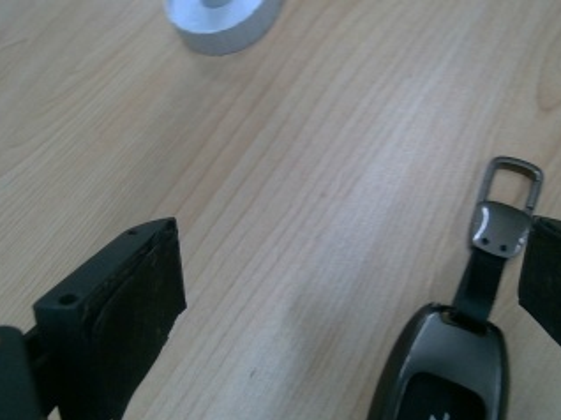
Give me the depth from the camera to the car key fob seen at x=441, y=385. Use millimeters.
It's about 125 mm away.
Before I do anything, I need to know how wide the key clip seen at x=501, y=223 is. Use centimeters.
Looks like 2.0 cm.
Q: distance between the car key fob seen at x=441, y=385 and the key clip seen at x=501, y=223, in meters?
My estimate is 0.064 m.
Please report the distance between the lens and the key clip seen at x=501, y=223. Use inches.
Roughly 5.7 in.
